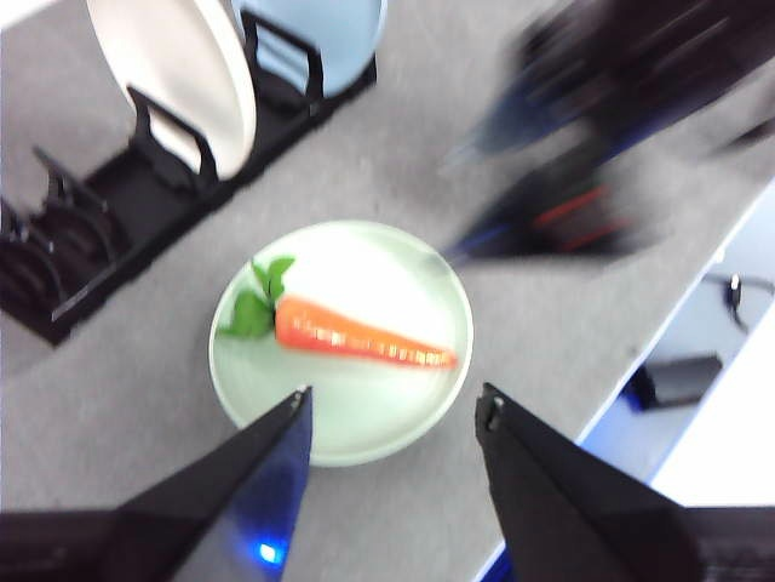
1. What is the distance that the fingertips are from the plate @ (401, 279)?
0.33 m
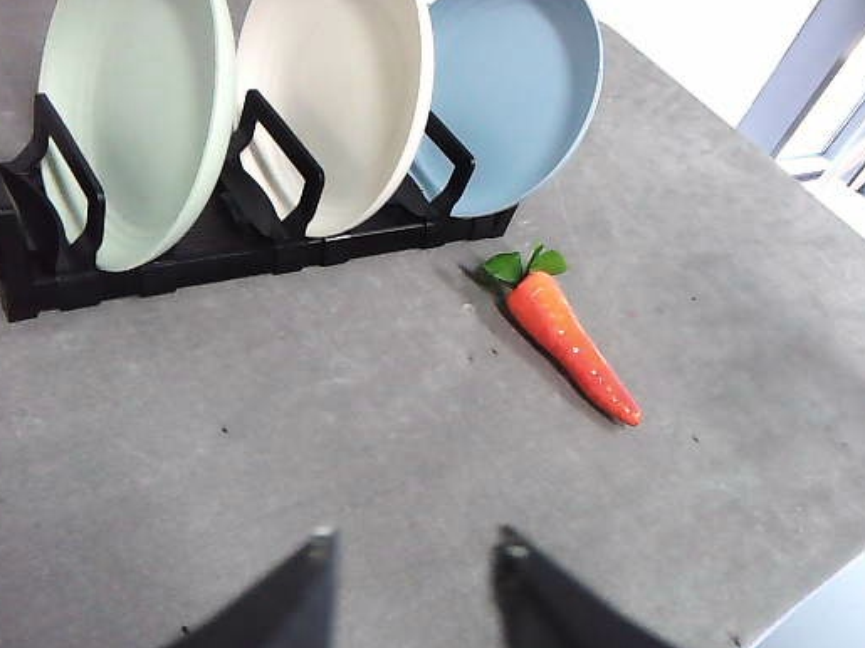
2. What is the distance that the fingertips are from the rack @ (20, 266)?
0.37 m
